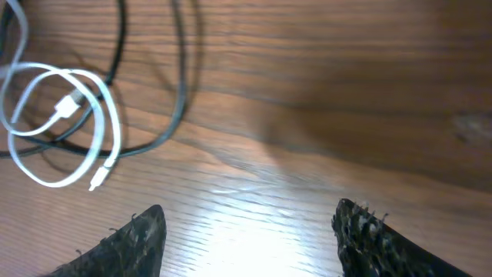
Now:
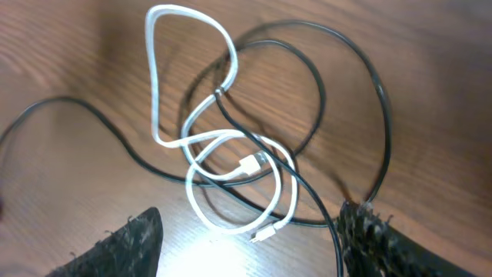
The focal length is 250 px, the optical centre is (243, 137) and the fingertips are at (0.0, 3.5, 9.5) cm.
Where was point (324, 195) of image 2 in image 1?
[152, 109]
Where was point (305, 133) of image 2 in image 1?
[115, 48]
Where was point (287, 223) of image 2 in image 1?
[118, 157]
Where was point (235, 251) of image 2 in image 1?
[83, 204]
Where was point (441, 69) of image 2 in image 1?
out of view
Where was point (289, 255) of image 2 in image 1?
[138, 191]
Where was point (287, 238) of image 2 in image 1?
[129, 174]
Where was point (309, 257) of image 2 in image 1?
[154, 185]
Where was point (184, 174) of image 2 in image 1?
[6, 146]
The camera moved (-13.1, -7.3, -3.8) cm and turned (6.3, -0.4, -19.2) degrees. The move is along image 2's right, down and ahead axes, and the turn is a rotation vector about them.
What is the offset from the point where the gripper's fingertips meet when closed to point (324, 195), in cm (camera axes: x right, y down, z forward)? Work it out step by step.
Match in image 1: (152, 109)
Lens distortion: small
Without the rotation = (152, 109) rotated by (-6.3, 0.4, 19.2) degrees = (165, 109)
Disparity in x = 165 - 324 = -159 px
Pixels from centre = 165 - 243 = -78 px
Depth = (focal length * move right - pixels from centre * move ahead) / disparity = (250 * (-13.1) - (-78) * (-3.8)) / (-159) = (-3275 - 296.4) / (-159) = -3571.4 / (-159) = 22.5 cm
Right of the camera = (x - centre x) * depth / focal length = (324 - 243) * 22.5 / 250 = 7.3 cm
Down from the camera = (y - centre y) * depth / focal length = (195 - 137) * 22.5 / 250 = 5.2 cm
From the fingertips = (right, down, depth) - fingertips = (7.3, 5.2, 22.5) - (0.0, 3.5, 9.5) = (7.3, 1.7, 13.0) cm
Would closing now pinch that exact spot? no
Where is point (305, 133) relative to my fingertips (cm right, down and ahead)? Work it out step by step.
Match in image 1: (115, 48)
Lens distortion: small
Without the rotation = (115, 48) rotated by (-6.3, 0.4, 19.2) degrees = (153, 43)
Disparity in x = 153 - 305 = -152 px
Pixels from centre = 153 - 243 = -90 px
Depth = (focal length * move right - pixels from centre * move ahead) / disparity = (250 * (-13.1) - (-90) * (-3.8)) / (-152) = (-3275 - 342) / (-152) = -3617 / (-152) = 23.8 cm
Right of the camera = (x - centre x) * depth / focal length = (305 - 243) * 23.8 / 250 = 5.9 cm
Down from the camera = (y - centre y) * depth / focal length = (133 - 137) * 23.8 / 250 = -0.4 cm
From the fingertips = (right, down, depth) - fingertips = (5.9, -0.4, 23.8) - (0.0, 3.5, 9.5) = (5.9, -3.9, 14.3) cm
Would closing now pinch that exact spot? no
